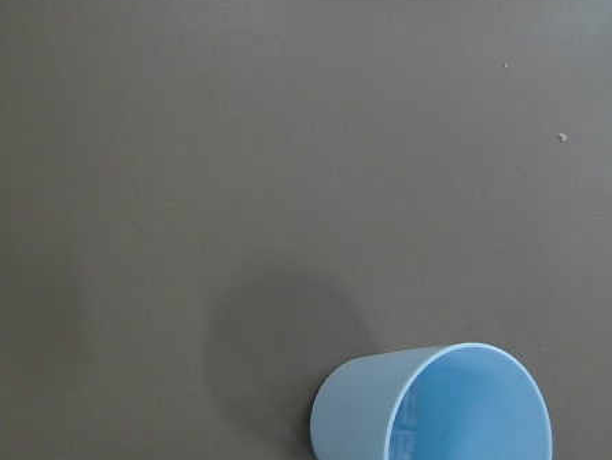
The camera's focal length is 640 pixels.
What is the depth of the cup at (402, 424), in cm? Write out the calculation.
Real size ~ 10.1 cm
Edges: (309, 424), (550, 424)
Size in the image = 550 - 309 = 241 px
Distance = focal length * real size / size in the image = 640 * 10.1 / 241 = 26.8 cm
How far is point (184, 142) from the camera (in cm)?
28.8
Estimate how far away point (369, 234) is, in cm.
32.4
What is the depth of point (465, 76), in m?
0.37
